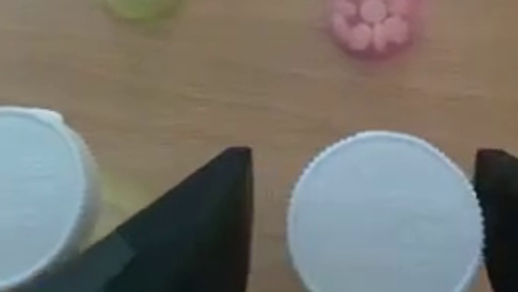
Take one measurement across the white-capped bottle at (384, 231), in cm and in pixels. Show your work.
True size ≈ 2.7 cm
Endpoints: (286, 231), (483, 231)
Size in the image = 483 − 286 = 197 px
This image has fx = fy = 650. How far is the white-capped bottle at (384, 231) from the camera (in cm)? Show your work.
Distance = focal length × true size / size in the image = 650 × 2.7 / 197 = 8.9 cm
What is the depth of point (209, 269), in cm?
7.6
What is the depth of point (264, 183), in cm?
15.5
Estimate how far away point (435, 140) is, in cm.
15.8
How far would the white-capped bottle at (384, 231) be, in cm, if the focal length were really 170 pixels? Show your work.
Distance = focal length × true size / size in the image = 170 × 2.7 / 197 = 2.3 cm
